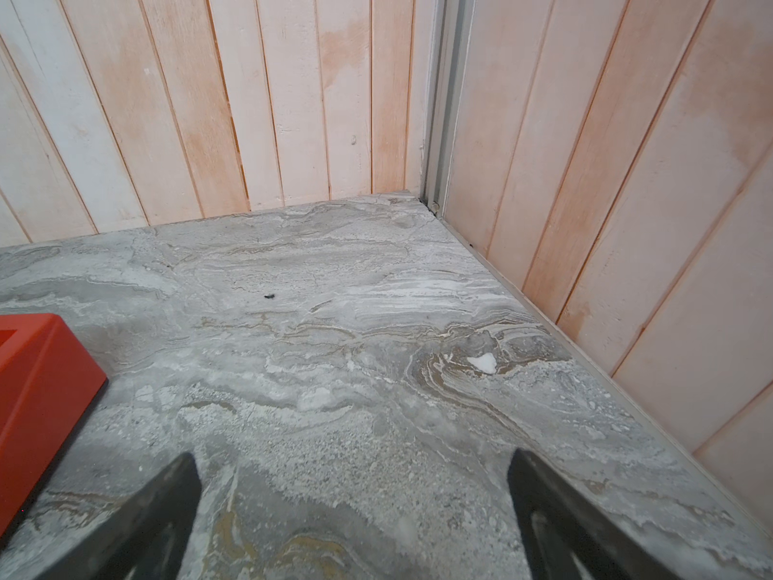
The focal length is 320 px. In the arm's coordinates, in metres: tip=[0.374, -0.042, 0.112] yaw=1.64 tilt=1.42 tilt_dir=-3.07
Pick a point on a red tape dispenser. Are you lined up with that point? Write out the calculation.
Red tape dispenser: at (2, 426)
Spot straight below the gripper: below the image
Offset right in the image ~ -0.192 m
Offset up in the image ~ 0.050 m
Image right, in the arm's axes = (cos(yaw), sin(yaw)) = (cos(1.64), sin(1.64)) = (-0.069, 0.998)
Image up, in the arm's axes = (-sin(yaw), cos(yaw)) = (-0.998, -0.069)
Move = offset right * image right + offset up * image up = -0.192 * (-0.069, 0.998) + 0.050 * (-0.998, -0.069) = (-0.037, -0.195) m
Target = tip + move = (0.374, -0.042) + (-0.037, -0.195) = (0.337, -0.237) m
Distance to move = sqrt((-0.037)**2 + (-0.195)**2) = 0.198 m
Lined up (within 0.02 m)? 0.198 >= 0.02, so no
